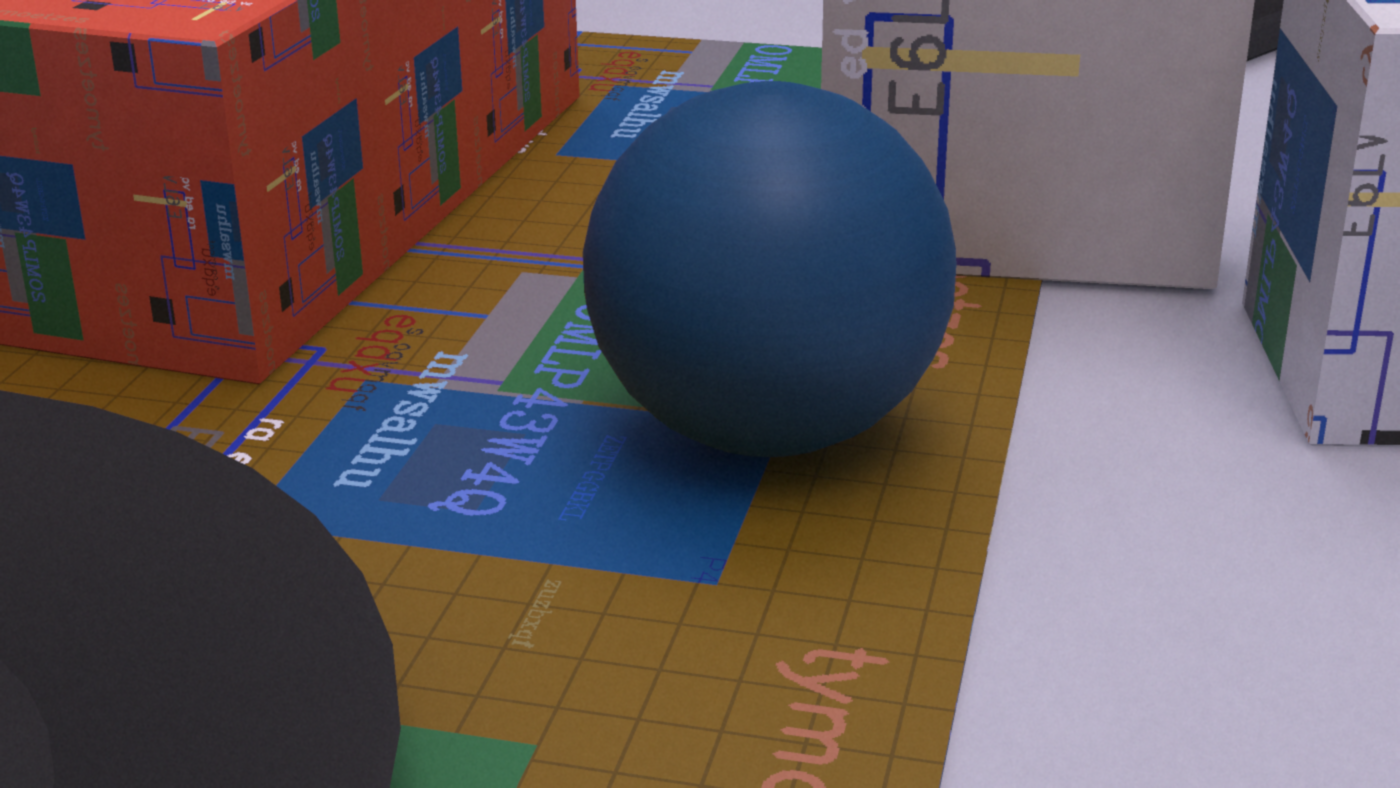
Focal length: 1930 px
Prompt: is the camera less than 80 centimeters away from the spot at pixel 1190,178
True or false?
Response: true

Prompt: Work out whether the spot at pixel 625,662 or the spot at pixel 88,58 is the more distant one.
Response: the spot at pixel 88,58

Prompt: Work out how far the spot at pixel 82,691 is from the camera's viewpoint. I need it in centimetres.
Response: 28.2 centimeters

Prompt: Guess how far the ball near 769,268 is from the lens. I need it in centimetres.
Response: 31.3 centimeters

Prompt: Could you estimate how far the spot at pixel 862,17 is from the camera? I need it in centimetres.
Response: 39.9 centimeters

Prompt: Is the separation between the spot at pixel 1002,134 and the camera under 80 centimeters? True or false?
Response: true

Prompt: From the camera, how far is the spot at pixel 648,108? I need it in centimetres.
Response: 52.0 centimeters

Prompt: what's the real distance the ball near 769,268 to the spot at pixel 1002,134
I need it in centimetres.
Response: 11.2 centimeters

